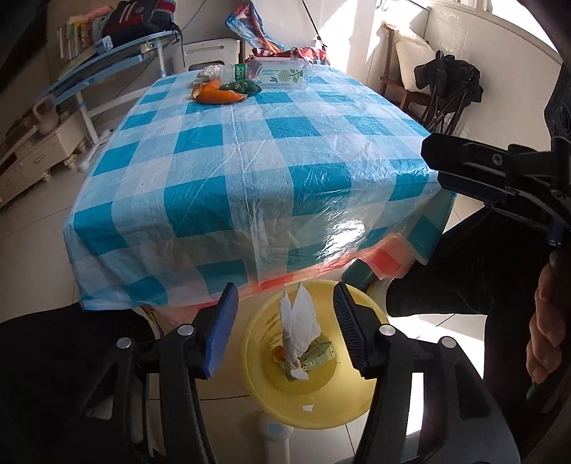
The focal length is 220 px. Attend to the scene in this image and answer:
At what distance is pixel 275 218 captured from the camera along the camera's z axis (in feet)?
0.648

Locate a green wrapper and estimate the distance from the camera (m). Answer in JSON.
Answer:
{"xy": [239, 87], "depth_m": 0.280}

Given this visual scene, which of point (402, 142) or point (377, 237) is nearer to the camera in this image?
point (402, 142)

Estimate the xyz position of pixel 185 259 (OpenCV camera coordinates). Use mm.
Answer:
(-104, 29, 213)

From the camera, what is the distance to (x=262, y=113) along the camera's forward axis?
0.854 feet

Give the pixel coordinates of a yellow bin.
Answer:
(257,378)

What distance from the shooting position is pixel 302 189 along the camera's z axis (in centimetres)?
18.2

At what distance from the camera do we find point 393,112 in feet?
0.995

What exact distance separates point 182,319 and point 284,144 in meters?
0.295

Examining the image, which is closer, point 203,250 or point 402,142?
point 203,250

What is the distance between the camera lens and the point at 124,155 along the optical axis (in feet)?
0.654

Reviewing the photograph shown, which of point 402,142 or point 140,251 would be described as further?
point 402,142

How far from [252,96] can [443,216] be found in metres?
0.351

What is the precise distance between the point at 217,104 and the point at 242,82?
0.054 metres

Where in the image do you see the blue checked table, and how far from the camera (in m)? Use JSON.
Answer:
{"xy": [249, 161], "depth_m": 0.191}

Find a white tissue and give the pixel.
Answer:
(297, 328)

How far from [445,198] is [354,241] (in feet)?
0.506

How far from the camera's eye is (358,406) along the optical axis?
217 mm

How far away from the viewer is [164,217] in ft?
0.541

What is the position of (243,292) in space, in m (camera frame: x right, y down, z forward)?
(-0.057, 0.084, 0.295)

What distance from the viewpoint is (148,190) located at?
163 millimetres
